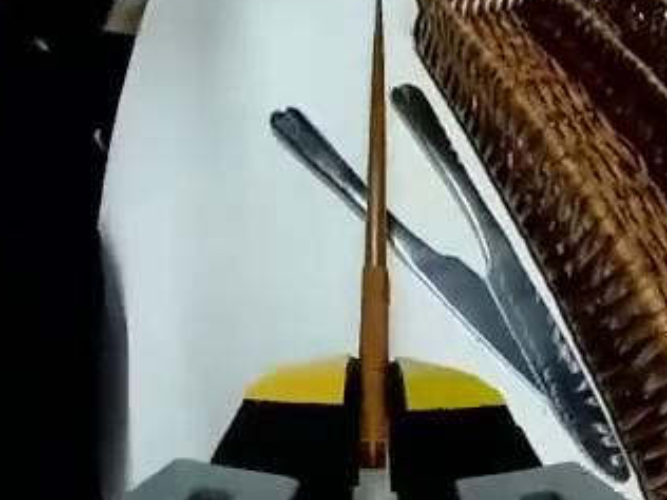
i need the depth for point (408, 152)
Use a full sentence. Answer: The distance between the camera and point (408, 152) comes out to 9 inches.
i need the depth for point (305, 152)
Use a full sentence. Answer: Point (305, 152) is at a depth of 9 inches.
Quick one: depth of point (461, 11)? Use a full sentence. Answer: From where the picture was taken, point (461, 11) is about 10 inches away.
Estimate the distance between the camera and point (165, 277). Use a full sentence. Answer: From the viewpoint of this photo, point (165, 277) is 8 inches away.
